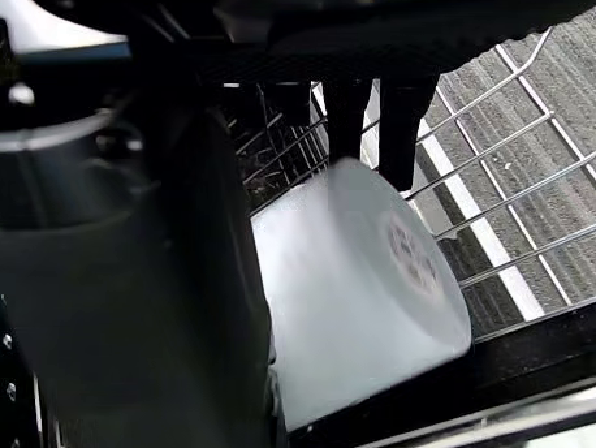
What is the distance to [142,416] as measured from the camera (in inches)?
2.27

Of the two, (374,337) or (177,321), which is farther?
(374,337)

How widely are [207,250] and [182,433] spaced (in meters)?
0.028

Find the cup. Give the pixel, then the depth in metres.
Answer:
(348, 283), 0.089 metres

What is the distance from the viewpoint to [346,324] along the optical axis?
0.300 feet

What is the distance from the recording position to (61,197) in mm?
42

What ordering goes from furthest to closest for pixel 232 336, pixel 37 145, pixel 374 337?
pixel 374 337, pixel 232 336, pixel 37 145

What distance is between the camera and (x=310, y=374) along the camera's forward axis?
0.313ft

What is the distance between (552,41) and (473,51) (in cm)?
60.8

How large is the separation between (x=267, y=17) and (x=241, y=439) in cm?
6.5

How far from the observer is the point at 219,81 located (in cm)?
6.2

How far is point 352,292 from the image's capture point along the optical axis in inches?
3.52

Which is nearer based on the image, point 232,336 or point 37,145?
point 37,145

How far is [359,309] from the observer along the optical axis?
90mm

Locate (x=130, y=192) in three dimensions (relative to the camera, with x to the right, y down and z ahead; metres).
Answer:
(-0.019, -0.004, 0.044)

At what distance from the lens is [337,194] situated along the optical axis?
0.094 m

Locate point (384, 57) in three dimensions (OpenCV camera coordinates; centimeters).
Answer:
(1.4, -2.7, 6.3)
